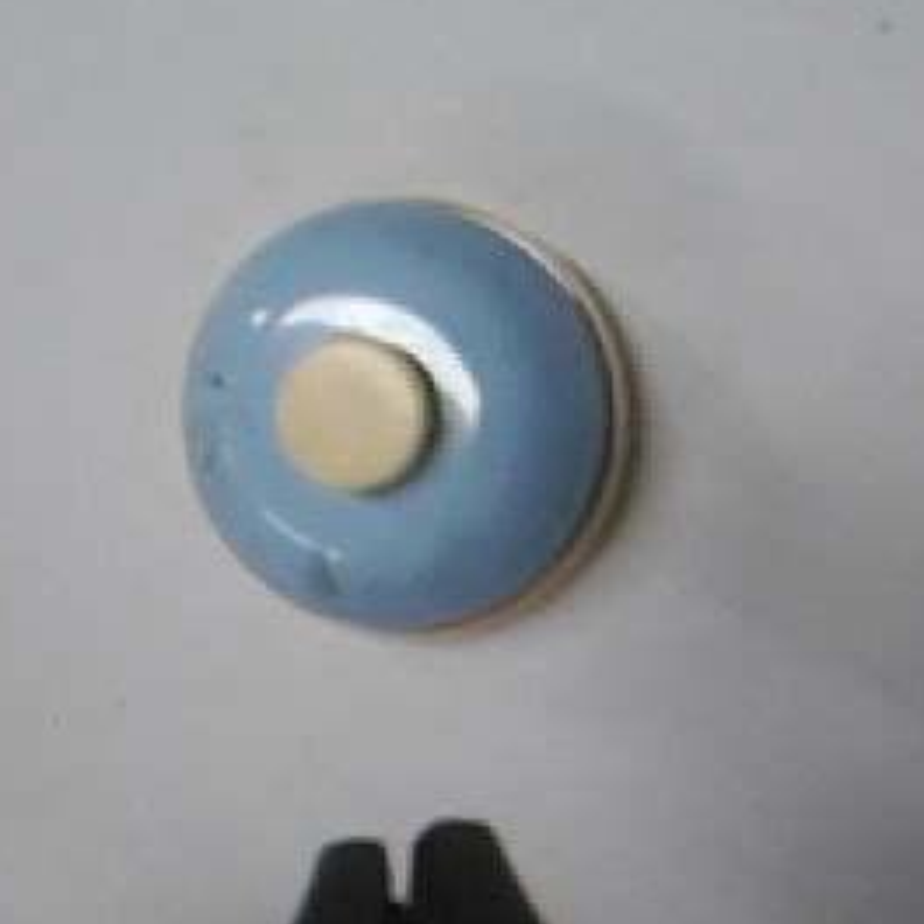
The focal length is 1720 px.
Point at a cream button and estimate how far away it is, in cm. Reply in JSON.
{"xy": [355, 407], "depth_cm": 21.7}
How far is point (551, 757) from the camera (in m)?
0.25
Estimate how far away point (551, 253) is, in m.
0.25
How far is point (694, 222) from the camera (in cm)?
25.0
